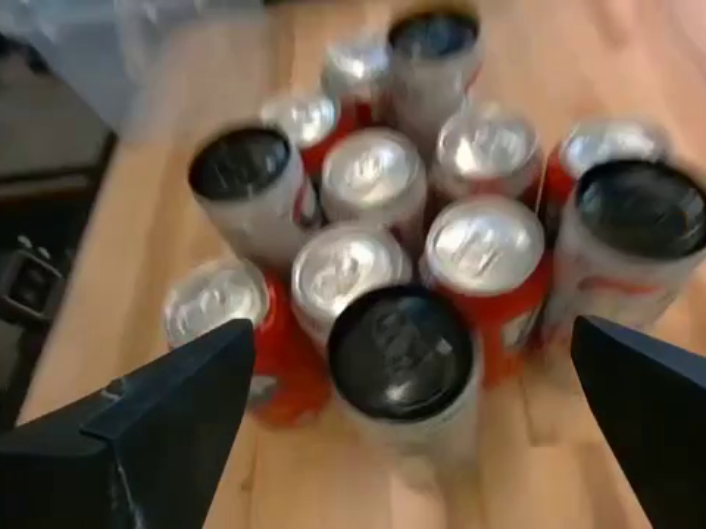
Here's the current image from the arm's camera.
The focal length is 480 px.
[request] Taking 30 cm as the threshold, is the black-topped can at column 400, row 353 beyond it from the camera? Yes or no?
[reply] No.
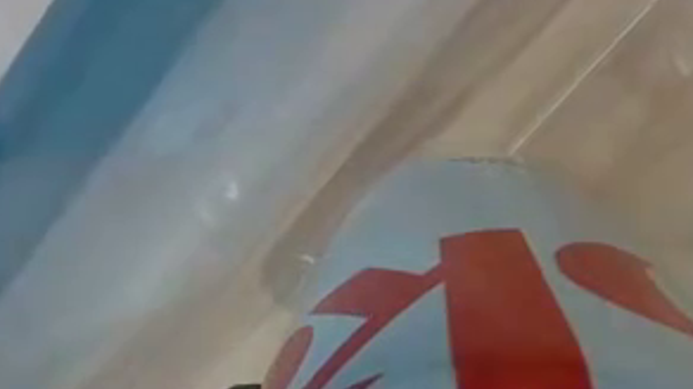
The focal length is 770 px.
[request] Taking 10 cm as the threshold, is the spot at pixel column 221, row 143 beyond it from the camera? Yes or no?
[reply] Yes.
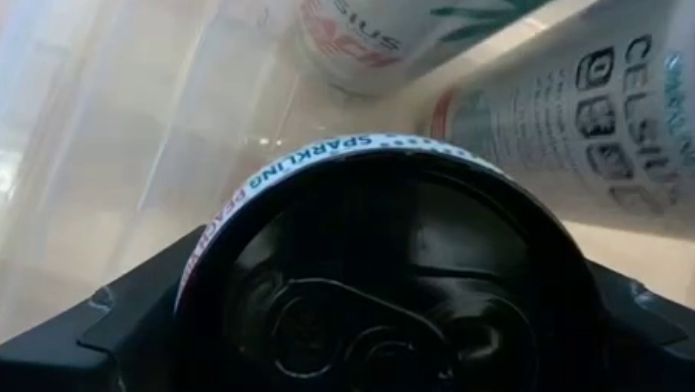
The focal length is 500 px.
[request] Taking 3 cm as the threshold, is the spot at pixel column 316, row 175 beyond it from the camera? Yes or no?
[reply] Yes.
